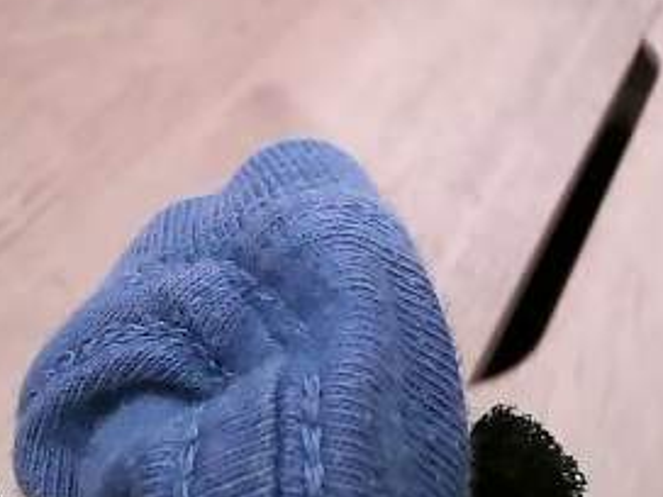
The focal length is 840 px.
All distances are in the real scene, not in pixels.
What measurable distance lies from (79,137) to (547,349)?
188 millimetres

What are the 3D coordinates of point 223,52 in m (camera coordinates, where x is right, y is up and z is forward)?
(-0.048, 0.087, 0.368)

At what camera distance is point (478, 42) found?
1.250 ft

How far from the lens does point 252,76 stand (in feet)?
1.166

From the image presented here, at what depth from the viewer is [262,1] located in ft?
1.309

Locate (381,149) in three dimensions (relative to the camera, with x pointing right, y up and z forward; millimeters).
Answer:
(19, 39, 325)

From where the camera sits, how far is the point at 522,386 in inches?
9.95

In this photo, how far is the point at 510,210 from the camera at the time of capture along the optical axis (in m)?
0.304

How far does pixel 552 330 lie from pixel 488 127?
102 mm

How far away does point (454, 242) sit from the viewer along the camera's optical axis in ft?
0.958

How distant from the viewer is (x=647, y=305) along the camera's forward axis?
274mm

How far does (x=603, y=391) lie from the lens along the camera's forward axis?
25.2 centimetres

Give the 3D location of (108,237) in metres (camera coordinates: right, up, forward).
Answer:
(-0.075, 0.004, 0.289)

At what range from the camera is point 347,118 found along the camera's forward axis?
1.108 feet

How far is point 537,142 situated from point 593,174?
0.026 metres

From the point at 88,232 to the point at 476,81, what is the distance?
0.174 meters

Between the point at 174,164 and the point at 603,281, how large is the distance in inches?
6.27
